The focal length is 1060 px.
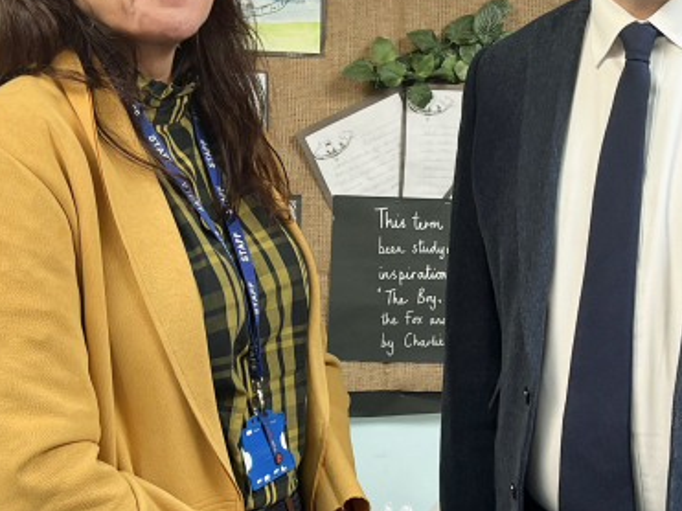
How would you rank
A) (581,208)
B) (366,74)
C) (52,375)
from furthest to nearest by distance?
(366,74), (581,208), (52,375)

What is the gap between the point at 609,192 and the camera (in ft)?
4.01

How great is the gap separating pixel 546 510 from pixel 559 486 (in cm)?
9

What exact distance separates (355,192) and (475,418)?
3.10 feet

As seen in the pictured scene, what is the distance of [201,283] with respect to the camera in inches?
46.0

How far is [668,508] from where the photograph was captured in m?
1.14

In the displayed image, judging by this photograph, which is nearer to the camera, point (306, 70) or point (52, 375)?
point (52, 375)

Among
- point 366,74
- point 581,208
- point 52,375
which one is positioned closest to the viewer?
point 52,375

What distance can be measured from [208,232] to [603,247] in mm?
455

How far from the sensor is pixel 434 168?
7.77ft

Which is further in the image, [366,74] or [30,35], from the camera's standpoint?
[366,74]

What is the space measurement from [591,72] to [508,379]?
1.35ft

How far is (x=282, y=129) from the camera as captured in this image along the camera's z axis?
2.33m

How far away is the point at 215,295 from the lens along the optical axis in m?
1.18

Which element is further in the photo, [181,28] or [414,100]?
[414,100]

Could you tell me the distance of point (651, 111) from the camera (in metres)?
1.25

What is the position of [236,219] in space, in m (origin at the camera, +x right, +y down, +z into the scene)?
(-0.12, -0.04, 1.29)

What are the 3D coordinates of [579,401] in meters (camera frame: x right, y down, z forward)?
(0.28, 0.17, 1.22)

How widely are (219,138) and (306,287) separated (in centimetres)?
22

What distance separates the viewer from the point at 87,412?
1.07 meters

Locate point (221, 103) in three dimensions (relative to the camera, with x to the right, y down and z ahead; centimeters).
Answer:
(-15, -20, 138)

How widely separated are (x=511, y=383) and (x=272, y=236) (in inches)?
14.0

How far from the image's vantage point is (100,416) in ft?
3.63
